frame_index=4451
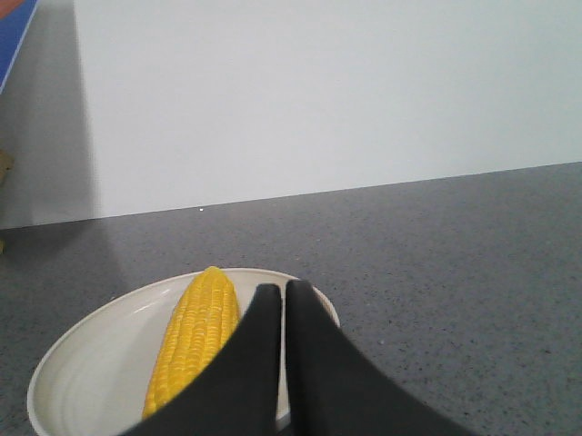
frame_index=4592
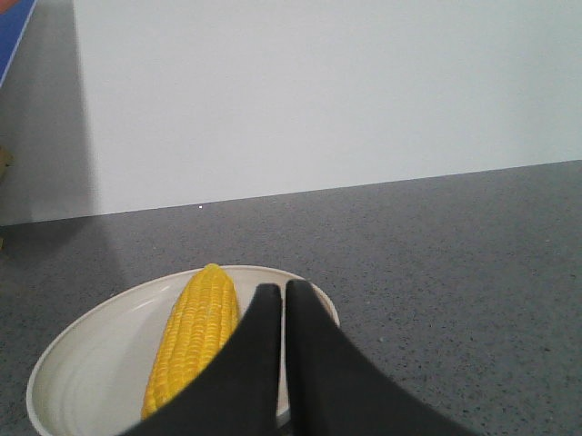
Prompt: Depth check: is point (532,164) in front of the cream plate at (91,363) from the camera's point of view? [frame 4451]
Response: no

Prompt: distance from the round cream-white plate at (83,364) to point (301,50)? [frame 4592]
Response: approx. 47.1 cm

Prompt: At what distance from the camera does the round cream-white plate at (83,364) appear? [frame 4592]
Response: approx. 29.7 cm

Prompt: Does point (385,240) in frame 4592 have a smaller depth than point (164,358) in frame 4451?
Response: no

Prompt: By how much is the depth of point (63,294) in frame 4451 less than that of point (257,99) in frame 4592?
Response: 20.5 cm

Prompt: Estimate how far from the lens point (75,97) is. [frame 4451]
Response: approx. 63.1 cm

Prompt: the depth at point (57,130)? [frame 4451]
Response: approx. 64.5 cm

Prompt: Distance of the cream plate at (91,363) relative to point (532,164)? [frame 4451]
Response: approx. 63.0 cm

